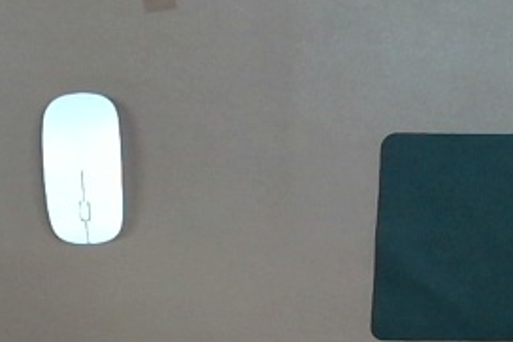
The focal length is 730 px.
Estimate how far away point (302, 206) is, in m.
0.56
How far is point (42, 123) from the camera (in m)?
0.55
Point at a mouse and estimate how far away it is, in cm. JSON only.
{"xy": [83, 146], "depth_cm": 54.5}
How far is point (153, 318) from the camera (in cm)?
58.1
